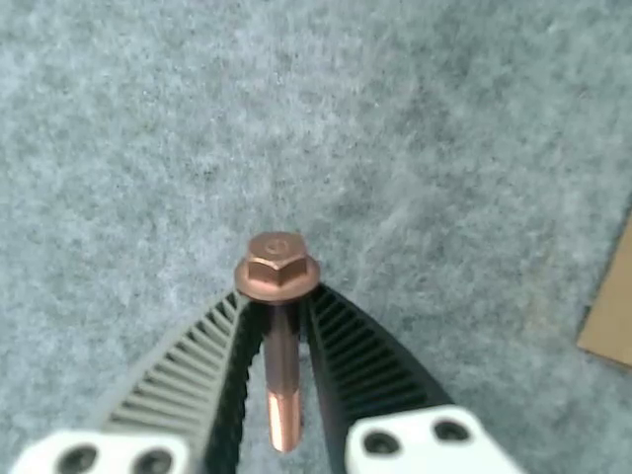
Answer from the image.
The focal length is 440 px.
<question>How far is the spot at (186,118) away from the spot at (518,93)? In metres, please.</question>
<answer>0.110</answer>
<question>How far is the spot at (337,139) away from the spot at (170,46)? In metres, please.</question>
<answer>0.060</answer>
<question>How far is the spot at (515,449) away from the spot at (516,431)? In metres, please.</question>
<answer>0.006</answer>
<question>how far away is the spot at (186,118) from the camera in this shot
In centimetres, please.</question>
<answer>14.1</answer>
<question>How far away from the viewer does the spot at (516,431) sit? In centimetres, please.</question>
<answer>14.5</answer>
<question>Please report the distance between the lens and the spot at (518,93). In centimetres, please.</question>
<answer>15.1</answer>
